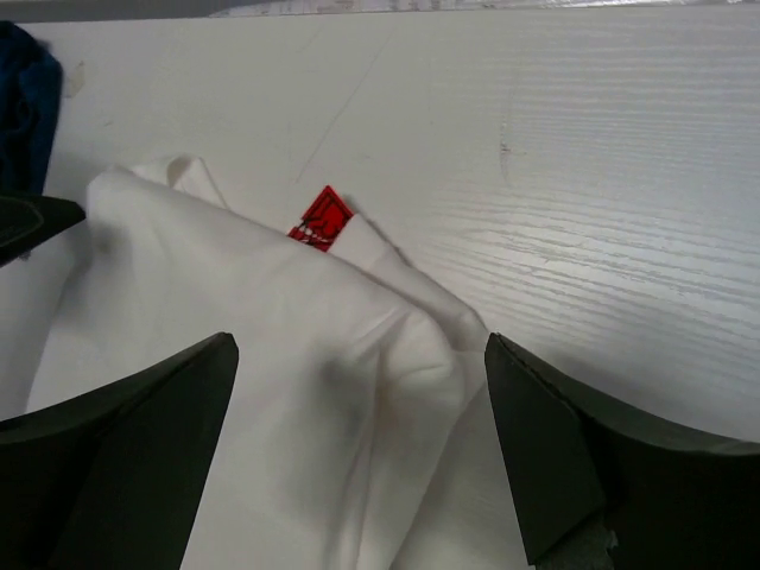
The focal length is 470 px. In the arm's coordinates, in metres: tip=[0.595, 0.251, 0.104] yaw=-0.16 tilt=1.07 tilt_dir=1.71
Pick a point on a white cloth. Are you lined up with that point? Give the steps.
White cloth: at (360, 373)
Spot straight below the gripper: (412, 343)
Offset right in the picture ≈ -0.024 m
Offset up in the picture ≈ -0.013 m
Picture right, in the arm's axes = (cos(yaw), sin(yaw)) = (cos(-0.16), sin(-0.16)) = (0.987, -0.159)
Picture up, in the arm's axes = (-sin(yaw), cos(yaw)) = (0.159, 0.987)
Move = offset right * picture right + offset up * picture up = -0.024 * (0.987, -0.159) + (-0.013) * (0.159, 0.987) = (-0.026, -0.009) m
New position = tip + move = (0.595, 0.251) + (-0.026, -0.009) = (0.569, 0.242) m
Length of the move = sqrt((-0.026)^2 + (-0.009)^2) = 0.028 m
Lined up (within 0.02 m)? 0.028 >= 0.02, so no
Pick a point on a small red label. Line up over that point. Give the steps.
Small red label: at (323, 222)
Spot straight below the gripper: (412, 343)
Offset right in the picture ≈ -0.065 m
Offset up in the picture ≈ 0.062 m
Picture right, in the arm's axes = (cos(yaw), sin(yaw)) = (cos(-0.16), sin(-0.16)) = (0.987, -0.159)
Picture up, in the arm's axes = (-sin(yaw), cos(yaw)) = (0.159, 0.987)
Move = offset right * picture right + offset up * picture up = -0.065 * (0.987, -0.159) + 0.062 * (0.159, 0.987) = (-0.054, 0.072) m
New position = tip + move = (0.595, 0.251) + (-0.054, 0.072) = (0.541, 0.323) m
Length of the move = sqrt((-0.054)^2 + 0.072^2) = 0.090 m
Lined up before moving (within 0.02 m)? 0.090 >= 0.02, so no
